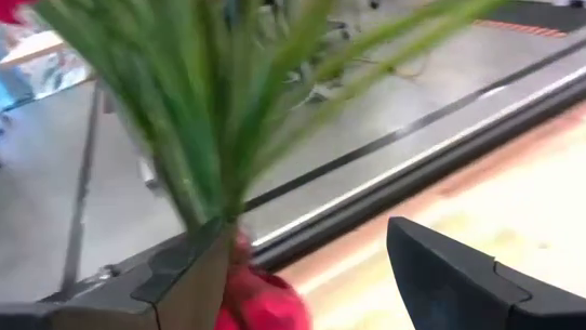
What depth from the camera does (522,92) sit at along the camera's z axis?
1922 mm

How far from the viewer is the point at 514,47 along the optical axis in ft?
7.615

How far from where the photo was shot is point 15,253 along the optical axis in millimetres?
1728

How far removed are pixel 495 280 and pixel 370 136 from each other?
1870mm

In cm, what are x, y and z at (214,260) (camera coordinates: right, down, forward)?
(-2.0, 2.4, 8.6)

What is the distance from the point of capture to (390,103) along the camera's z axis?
211.0 centimetres

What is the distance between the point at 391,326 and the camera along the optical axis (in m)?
0.224

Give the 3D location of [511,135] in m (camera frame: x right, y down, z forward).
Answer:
(0.209, -0.028, 0.342)

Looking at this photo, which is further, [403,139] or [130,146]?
[130,146]

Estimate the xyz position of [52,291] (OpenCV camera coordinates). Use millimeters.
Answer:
(-1054, 554, 1465)

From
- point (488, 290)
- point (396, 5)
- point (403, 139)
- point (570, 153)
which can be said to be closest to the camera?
point (488, 290)

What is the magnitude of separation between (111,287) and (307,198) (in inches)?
61.01

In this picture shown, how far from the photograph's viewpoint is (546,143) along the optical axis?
0.331 meters

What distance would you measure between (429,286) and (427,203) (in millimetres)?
234

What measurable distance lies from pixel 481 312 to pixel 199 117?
0.087m

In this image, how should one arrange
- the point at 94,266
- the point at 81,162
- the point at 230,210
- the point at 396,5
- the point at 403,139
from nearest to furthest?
the point at 230,210, the point at 94,266, the point at 403,139, the point at 81,162, the point at 396,5

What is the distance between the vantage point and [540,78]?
2004mm

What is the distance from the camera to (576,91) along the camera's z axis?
363 millimetres

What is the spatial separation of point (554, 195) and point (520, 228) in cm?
4.8

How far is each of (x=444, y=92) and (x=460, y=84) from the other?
0.116 meters

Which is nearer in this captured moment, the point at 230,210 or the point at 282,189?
the point at 230,210

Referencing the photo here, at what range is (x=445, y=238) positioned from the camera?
9.0cm

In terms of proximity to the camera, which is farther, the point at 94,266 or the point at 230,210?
the point at 94,266
